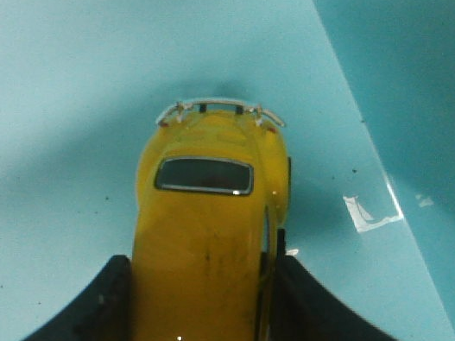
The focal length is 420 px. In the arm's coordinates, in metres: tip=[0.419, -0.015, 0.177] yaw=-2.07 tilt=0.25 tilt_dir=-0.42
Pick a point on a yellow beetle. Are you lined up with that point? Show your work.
Yellow beetle: pixel (205, 257)
Spot straight below the gripper: (199, 308)
Offset right in the picture ≈ 0.002 m
Offset up in the picture ≈ 0.018 m
Picture right, in the arm's axes = (cos(yaw), sin(yaw)) = (cos(-2.07), sin(-2.07)) = (-0.479, -0.878)
Picture up, in the arm's axes = (-sin(yaw), cos(yaw)) = (0.878, -0.479)
Move = offset right * picture right + offset up * picture up = 0.002 * (-0.479, -0.878) + 0.018 * (0.878, -0.479) = (0.015, -0.010) m
Target = tip + move = (0.419, -0.015) + (0.015, -0.010) = (0.434, -0.025) m
Length of the move = sqrt(0.015^2 + (-0.010)^2) = 0.018 m
Lined up (within 0.02 m)? 0.018 < 0.02, so yes
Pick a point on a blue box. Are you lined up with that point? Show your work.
Blue box: pixel (28, 127)
Spot straight below the gripper: (199, 308)
Offset right in the picture ≈ -0.068 m
Offset up in the picture ≈ 0.048 m
Picture right, in the arm's axes = (cos(yaw), sin(yaw)) = (cos(-2.07), sin(-2.07)) = (-0.479, -0.878)
Picture up, in the arm's axes = (-sin(yaw), cos(yaw)) = (0.878, -0.479)
Move = offset right * picture right + offset up * picture up = -0.068 * (-0.479, -0.878) + 0.048 * (0.878, -0.479) = (0.075, 0.037) m
Target = tip + move = (0.419, -0.015) + (0.075, 0.037) = (0.494, 0.022) m
Length of the move = sqrt(0.075^2 + 0.037^2) = 0.084 m
Lined up (within 0.02 m)? 0.084 >= 0.02, so no
